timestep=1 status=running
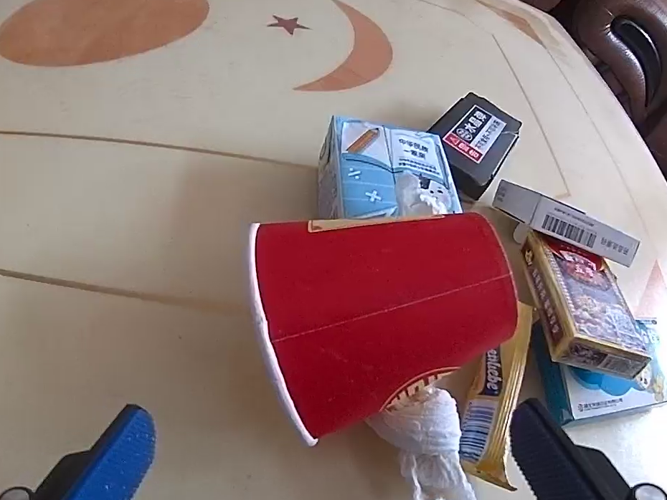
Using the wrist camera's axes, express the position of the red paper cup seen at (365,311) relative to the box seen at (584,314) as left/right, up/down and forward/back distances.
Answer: Left by 4.6 inches; up by 0.3 inches; back by 2.3 inches
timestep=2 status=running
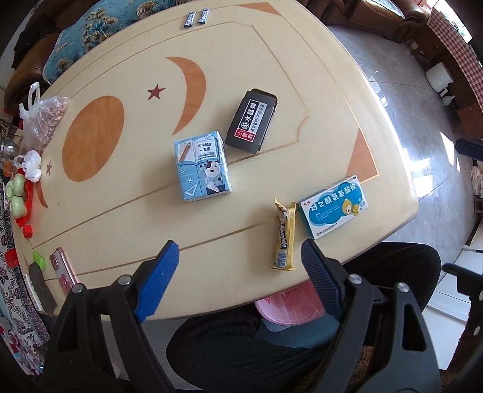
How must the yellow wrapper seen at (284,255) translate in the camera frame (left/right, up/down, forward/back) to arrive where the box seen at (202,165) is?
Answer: Left by 4.4 inches; up by 4.8 inches; back by 0.3 inches
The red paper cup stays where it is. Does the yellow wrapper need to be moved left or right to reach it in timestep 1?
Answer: Left
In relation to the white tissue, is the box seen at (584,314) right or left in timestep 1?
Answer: Right
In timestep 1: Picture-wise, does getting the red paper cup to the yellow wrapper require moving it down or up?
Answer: Down
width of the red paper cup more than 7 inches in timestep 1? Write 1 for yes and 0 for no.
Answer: 0
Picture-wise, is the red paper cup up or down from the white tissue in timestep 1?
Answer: Up
